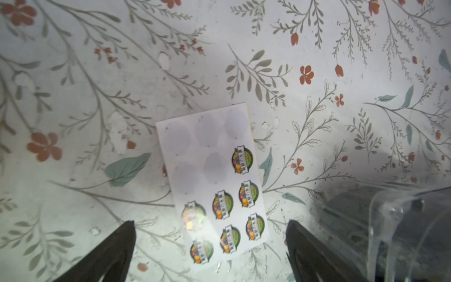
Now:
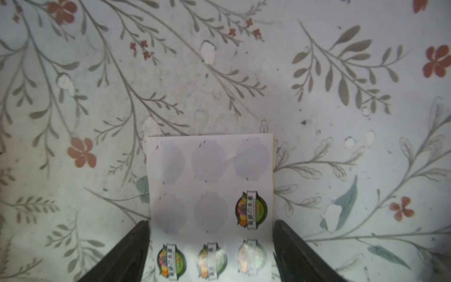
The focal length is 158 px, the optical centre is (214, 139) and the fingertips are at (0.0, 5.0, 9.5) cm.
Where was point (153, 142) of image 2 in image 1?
[119, 133]
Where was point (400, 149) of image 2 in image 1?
[293, 128]
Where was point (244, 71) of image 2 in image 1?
[192, 76]
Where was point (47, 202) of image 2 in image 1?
[2, 201]
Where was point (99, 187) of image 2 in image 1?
[65, 178]
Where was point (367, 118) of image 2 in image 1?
[273, 109]
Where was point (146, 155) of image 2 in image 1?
[114, 144]
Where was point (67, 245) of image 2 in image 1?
[28, 242]
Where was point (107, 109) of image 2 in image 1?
[73, 105]
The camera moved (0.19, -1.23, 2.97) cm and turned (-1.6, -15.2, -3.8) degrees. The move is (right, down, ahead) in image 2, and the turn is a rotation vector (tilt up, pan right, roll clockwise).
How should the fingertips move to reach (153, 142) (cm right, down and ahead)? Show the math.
In image 1: (119, 133)
Lens distortion: small
Without the rotation = (119, 133) rotated by (1.6, 15.2, 3.8) degrees = (170, 125)
Parallax in x = 170 - 153 = 17 px
Pixels from centre = 170 - 214 = -44 px
Depth = (focal length × move right - pixels from centre × move ahead) / parallax = (158 × 0.19 - (-44) × 2.97) / 17 = (30.02 - (-130.68)) / 17 = 160.7 / 17 = 9.5 cm
Right of the camera = (x - centre x) × depth / focal length = (153 - 214) × 9.5 / 158 = -3.7 cm
Down from the camera = (y - centre y) × depth / focal length = (142 - 139) × 9.5 / 158 = 0.2 cm
From the fingertips = (right, down, depth) - fingertips = (-3.7, 0.2, 9.5) - (0.0, 5.0, 9.5) = (-3.7, -4.8, 0.0) cm
Is that point where the fingertips would close? no
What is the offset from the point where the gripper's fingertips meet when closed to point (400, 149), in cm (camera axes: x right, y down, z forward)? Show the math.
In image 1: (293, 128)
Lens distortion: small
Without the rotation = (293, 128) rotated by (1.6, 15.2, 3.8) degrees = (356, 129)
Parallax in x = 356 - 400 = -44 px
Pixels from centre = 356 - 214 = 142 px
Depth = (focal length × move right - pixels from centre × move ahead) / parallax = (158 × 0.19 - 142 × 2.97) / (-44) = (30.02 - 421.74) / (-44) = -391.72 / (-44) = 8.9 cm
Right of the camera = (x - centre x) × depth / focal length = (400 - 214) × 8.9 / 158 = 10.5 cm
Down from the camera = (y - centre y) × depth / focal length = (149 - 139) × 8.9 / 158 = 0.6 cm
From the fingertips = (right, down, depth) - fingertips = (10.5, 0.6, 8.9) - (0.0, 5.0, 9.5) = (10.5, -4.4, -0.6) cm
Is that point where the fingertips would close? no
